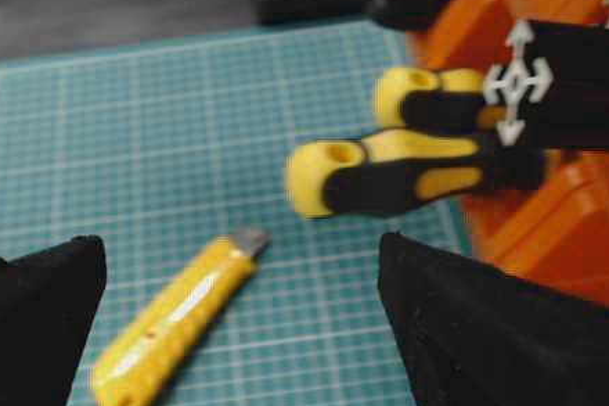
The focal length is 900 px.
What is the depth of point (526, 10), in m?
0.246
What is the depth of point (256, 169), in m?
0.534
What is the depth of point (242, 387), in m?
0.450
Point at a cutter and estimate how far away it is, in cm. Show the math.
Pixel: (175, 326)
Edges: (148, 303), (199, 341)
Size in the image = sqrt((199 - 148)^2 + (341 - 303)^2) = 64 px
Actual size: about 3.4 cm
Depth = focal length * actual size / size in the image = 900 * 3.4 / 64 = 47.8 cm
